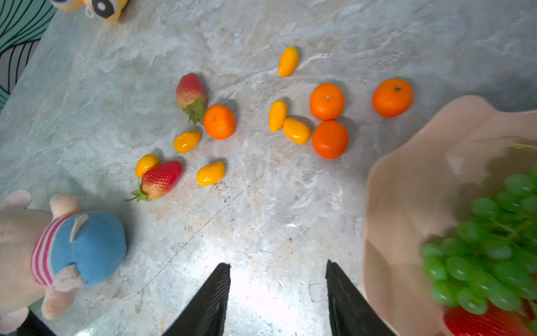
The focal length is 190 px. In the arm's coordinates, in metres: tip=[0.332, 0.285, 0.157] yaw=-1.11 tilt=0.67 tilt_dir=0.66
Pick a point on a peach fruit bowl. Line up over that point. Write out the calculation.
Peach fruit bowl: at (413, 185)
Going straight down, the gripper lands at: (291, 233)
Error right in the image ≈ 0.132 m
Error up in the image ≈ 0.053 m
Image right, in the arm's axes = (cos(yaw), sin(yaw)) = (cos(-1.11), sin(-1.11)) = (0.445, -0.896)
Image up, in the arm's axes = (-sin(yaw), cos(yaw)) = (0.896, 0.445)
Move = error right · image right + error up · image up = 0.132 · (0.445, -0.896) + 0.053 · (0.896, 0.445) = (0.106, -0.095) m
New position = tip + move = (0.332, 0.285) + (0.106, -0.095) = (0.438, 0.190) m
Distance to move = √(0.106² + (-0.095)²) = 0.142 m
Lined up already (within 0.02 m)? 0.142 ≥ 0.02, so no
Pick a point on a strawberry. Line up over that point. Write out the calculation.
Strawberry: at (488, 322)
Going straight down, the gripper lands at: (291, 233)
Error right in the image ≈ 0.163 m
Error up in the image ≈ -0.055 m
Image right, in the arm's axes = (cos(yaw), sin(yaw)) = (cos(-1.11), sin(-1.11)) = (0.445, -0.896)
Image up, in the arm's axes = (-sin(yaw), cos(yaw)) = (0.896, 0.445)
Move = error right · image right + error up · image up = 0.163 · (0.445, -0.896) + (-0.055) · (0.896, 0.445) = (0.023, -0.171) m
New position = tip + move = (0.332, 0.285) + (0.023, -0.171) = (0.355, 0.114) m
Distance to move = √(0.023² + (-0.171)²) = 0.173 m
Lined up already (within 0.02 m)? 0.173 ≥ 0.02, so no
